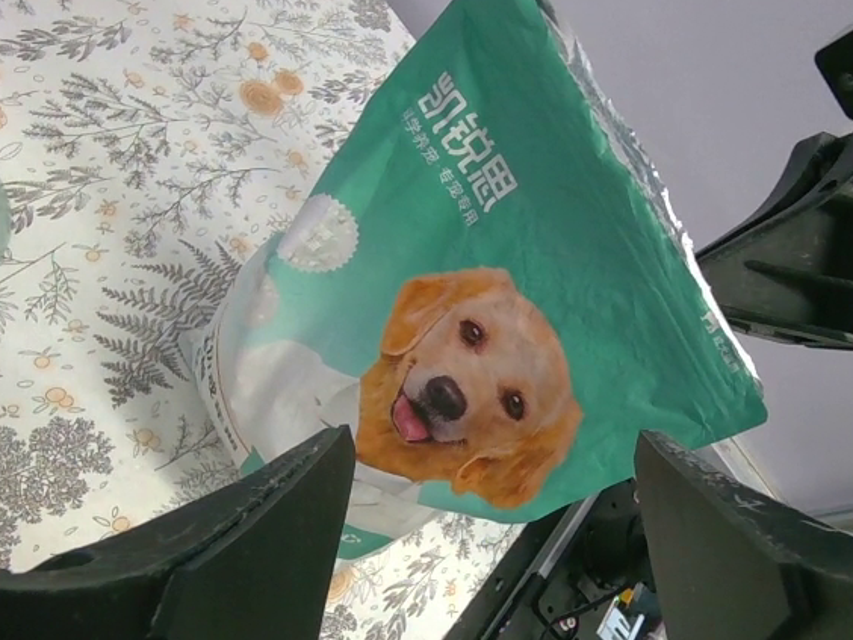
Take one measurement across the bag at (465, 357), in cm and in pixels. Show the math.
Actual size: about 19.8 cm
Endpoints: (354, 127), (541, 514)
Size in pixels = sqrt((541 - 354)^2 + (514 - 127)^2) = 430 px
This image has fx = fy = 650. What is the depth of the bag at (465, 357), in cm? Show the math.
Depth = focal length * actual size / size in pixels = 650 * 19.8 / 430 = 29.9 cm
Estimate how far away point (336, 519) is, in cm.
13.5
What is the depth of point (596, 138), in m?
0.250
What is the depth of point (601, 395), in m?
0.276
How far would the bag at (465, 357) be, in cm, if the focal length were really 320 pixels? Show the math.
Depth = focal length * actual size / size in pixels = 320 * 19.8 / 430 = 14.7 cm
